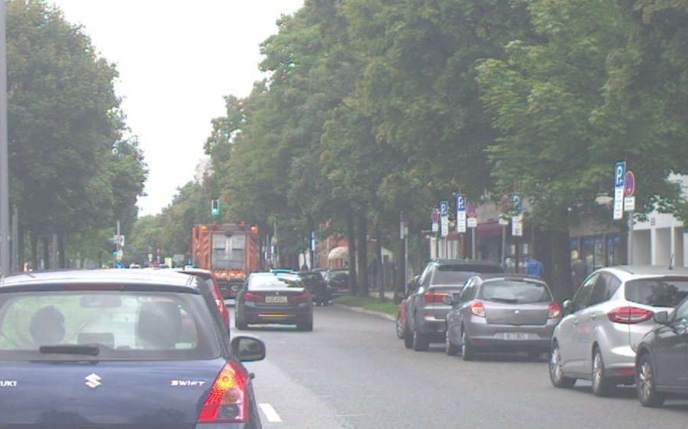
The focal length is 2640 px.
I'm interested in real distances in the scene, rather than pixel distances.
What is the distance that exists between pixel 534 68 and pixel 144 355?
3814 cm

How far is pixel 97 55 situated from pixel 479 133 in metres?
18.7

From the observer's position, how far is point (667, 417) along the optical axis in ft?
90.1

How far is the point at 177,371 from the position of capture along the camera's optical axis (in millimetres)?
12559

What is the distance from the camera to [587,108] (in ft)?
153

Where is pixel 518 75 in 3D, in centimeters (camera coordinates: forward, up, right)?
(4818, 250, 316)

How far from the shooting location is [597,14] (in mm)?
46934

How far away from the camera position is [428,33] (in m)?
53.2

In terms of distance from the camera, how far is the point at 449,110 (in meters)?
53.5

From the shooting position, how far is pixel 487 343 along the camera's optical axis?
44.9 meters

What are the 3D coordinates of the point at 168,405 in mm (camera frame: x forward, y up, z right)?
(12519, -903, -833)

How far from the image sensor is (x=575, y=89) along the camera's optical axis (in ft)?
152

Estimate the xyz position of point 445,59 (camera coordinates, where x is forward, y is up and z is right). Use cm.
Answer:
(5659, 328, 215)

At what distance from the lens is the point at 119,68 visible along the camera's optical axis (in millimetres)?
69896

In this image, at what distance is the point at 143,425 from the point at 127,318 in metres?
0.54
